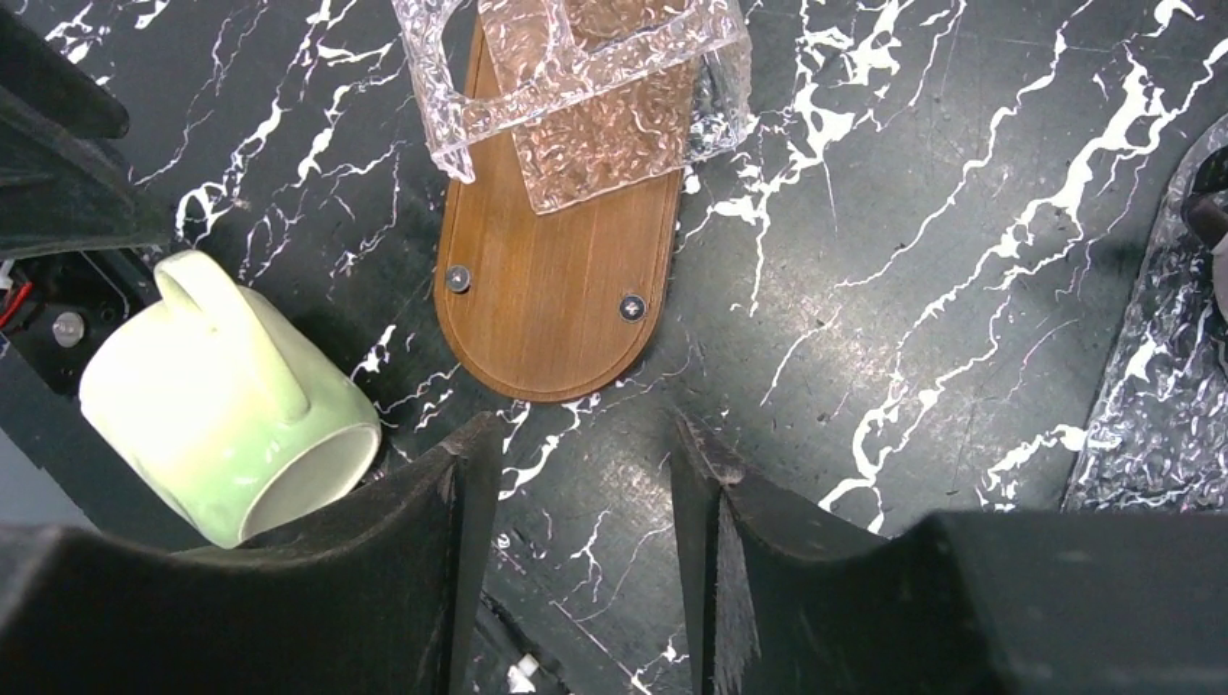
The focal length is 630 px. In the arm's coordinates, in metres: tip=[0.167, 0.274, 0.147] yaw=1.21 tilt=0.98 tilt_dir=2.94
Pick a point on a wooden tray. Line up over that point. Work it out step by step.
Wooden tray: at (543, 339)
Spot straight below the gripper: (663, 418)
Offset right in the picture ≈ -0.046 m
Offset up in the picture ≈ 0.033 m
Picture right, in the arm's axes = (cos(yaw), sin(yaw)) = (cos(1.21), sin(1.21)) = (0.353, 0.936)
Picture up, in the arm's axes = (-sin(yaw), cos(yaw)) = (-0.936, 0.353)
Move = offset right * picture right + offset up * picture up = -0.046 * (0.353, 0.936) + 0.033 * (-0.936, 0.353) = (-0.047, -0.031) m
Target = tip + move = (0.167, 0.274) + (-0.047, -0.031) = (0.120, 0.243) m
Length of the move = sqrt((-0.047)^2 + (-0.031)^2) = 0.056 m
Already lined up (within 0.02 m)? 0.056 >= 0.02, so no
